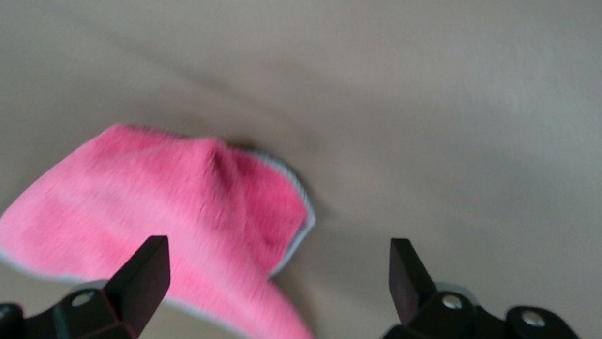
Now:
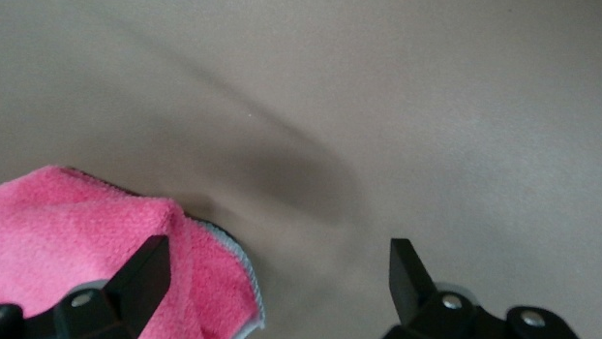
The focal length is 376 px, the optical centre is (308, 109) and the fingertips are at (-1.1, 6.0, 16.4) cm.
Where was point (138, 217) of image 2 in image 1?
[189, 156]
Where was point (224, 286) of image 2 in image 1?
[276, 200]
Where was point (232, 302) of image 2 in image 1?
[285, 213]
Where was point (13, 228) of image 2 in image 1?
[98, 174]
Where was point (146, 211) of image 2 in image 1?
[194, 151]
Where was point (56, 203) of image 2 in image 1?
[126, 152]
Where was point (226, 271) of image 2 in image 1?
[276, 187]
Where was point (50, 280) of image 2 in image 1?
[135, 213]
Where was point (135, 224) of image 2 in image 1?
[186, 162]
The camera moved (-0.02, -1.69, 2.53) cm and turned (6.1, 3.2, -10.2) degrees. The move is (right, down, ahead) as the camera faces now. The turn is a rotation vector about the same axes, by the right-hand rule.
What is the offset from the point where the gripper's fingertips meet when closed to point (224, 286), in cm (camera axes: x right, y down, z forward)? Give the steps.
In image 1: (276, 200)
Lens distortion: small
With the camera's turn undone = (276, 200) rotated by (-6.1, -3.2, 10.2) degrees = (234, 235)
Disparity in y = 235 - 286 = -51 px
Pixels from centre = 235 - 109 = 126 px
Depth = (focal length · move down - pixels from centre · move ahead) / disparity = (376 · (-1.69) - 126 · 2.53) / (-51) = (-635.44 - 318.78) / (-51) = -954.22 / (-51) = 18.7 cm
Right of the camera = (x - centre x) · depth / focal length = (224 - 308) · 18.7 / 376 = -4.2 cm
Down from the camera = (y - centre y) · depth / focal length = (286 - 109) · 18.7 / 376 = 8.8 cm
Offset = (right, down, depth) - fingertips = (-4.2, 8.8, 18.7) - (-1.1, 6.0, 16.4) = (-3.1, 2.8, 2.3) cm
Between the fingers? no
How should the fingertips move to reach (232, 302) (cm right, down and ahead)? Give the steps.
In image 1: (285, 213)
Lens distortion: small
With the camera's turn undone = (285, 213) rotated by (-6.1, -3.2, 10.2) degrees = (240, 250)
Disparity in y = 250 - 302 = -52 px
Pixels from centre = 250 - 109 = 141 px
Depth = (focal length · move down - pixels from centre · move ahead) / disparity = (376 · (-1.69) - 141 · 2.53) / (-52) = (-635.44 - 356.73) / (-52) = -992.17 / (-52) = 19.1 cm
Right of the camera = (x - centre x) · depth / focal length = (232 - 308) · 19.1 / 376 = -3.9 cm
Down from the camera = (y - centre y) · depth / focal length = (302 - 109) · 19.1 / 376 = 9.8 cm
Offset = (right, down, depth) - fingertips = (-3.9, 9.8, 19.1) - (-1.1, 6.0, 16.4) = (-2.8, 3.8, 2.7) cm
Between the fingers? no
